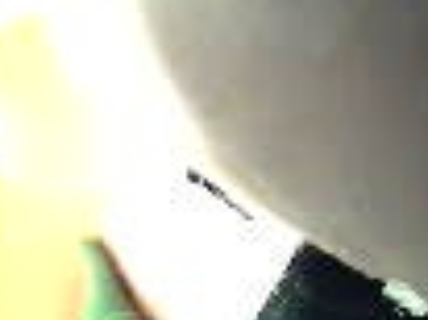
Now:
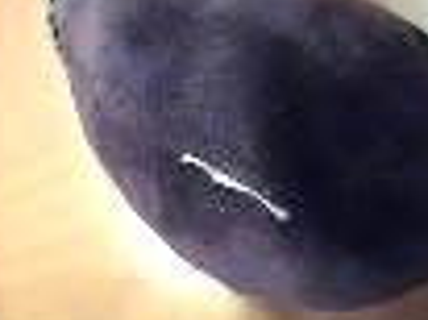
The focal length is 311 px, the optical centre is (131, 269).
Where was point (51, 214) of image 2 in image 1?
out of view
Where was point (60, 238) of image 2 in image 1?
out of view
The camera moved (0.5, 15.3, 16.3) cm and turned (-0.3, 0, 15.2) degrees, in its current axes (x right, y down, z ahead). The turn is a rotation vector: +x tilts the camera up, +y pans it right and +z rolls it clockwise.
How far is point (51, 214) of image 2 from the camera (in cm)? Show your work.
In image 1: out of view, so can't triangulate
Depth by eye ≈ 16.0 cm
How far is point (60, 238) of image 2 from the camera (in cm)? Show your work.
In image 1: out of view, so can't triangulate
Depth by eye ≈ 16.1 cm
